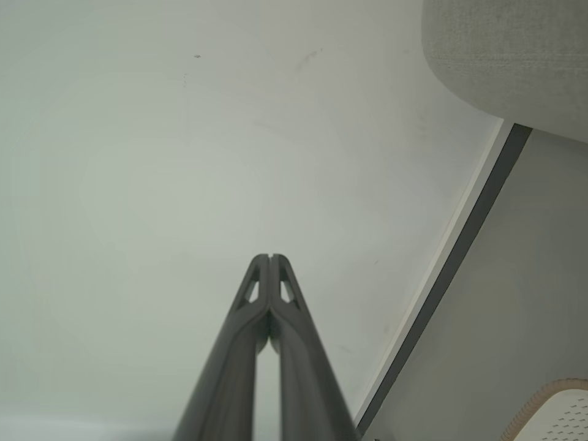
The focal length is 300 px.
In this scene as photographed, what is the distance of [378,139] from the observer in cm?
55.1

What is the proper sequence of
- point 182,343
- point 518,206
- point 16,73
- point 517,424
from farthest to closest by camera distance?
point 182,343 > point 518,206 > point 16,73 > point 517,424

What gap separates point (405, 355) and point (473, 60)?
0.750 meters

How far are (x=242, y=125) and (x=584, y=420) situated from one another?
607 millimetres

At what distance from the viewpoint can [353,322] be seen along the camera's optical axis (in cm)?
73.8

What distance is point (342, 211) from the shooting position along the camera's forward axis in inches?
23.74

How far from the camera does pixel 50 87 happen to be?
0.438 metres

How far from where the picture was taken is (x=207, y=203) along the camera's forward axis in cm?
55.5

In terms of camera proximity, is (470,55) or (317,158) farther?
(317,158)

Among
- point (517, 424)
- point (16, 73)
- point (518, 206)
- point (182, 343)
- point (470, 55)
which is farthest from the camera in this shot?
point (182, 343)

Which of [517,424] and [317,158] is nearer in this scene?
[517,424]

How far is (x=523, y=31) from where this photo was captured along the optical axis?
221 mm

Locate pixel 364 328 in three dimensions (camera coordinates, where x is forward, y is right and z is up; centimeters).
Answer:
(75.3, 17.4, -27.6)

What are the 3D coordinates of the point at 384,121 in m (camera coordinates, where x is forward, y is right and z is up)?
(0.539, 0.151, 0.169)

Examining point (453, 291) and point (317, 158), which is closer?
point (317, 158)

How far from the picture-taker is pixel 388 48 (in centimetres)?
49.1

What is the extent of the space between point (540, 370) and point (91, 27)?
0.873 m

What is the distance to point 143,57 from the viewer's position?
17.50 inches

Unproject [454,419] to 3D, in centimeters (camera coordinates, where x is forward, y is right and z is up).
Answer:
(62.8, 34.8, -43.4)

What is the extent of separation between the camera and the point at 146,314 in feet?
2.129

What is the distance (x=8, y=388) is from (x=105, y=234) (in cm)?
61.7

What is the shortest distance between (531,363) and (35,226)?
92.7 centimetres

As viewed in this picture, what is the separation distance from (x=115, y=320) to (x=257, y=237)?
0.398 metres
